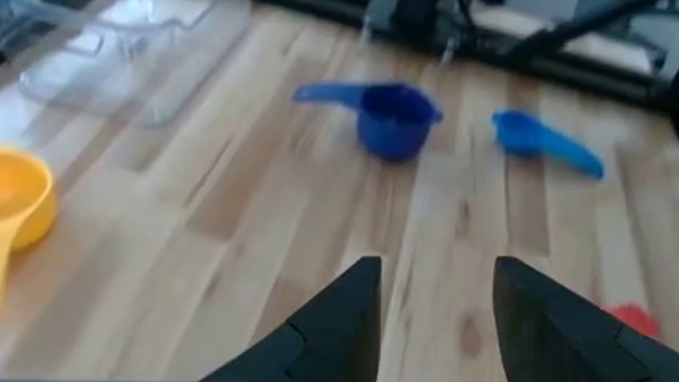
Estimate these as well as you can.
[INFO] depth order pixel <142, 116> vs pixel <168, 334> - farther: Pixel <142, 116>.
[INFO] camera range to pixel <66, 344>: 35 cm.
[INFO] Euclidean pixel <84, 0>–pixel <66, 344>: 43 cm.
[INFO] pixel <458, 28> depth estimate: 66 cm.
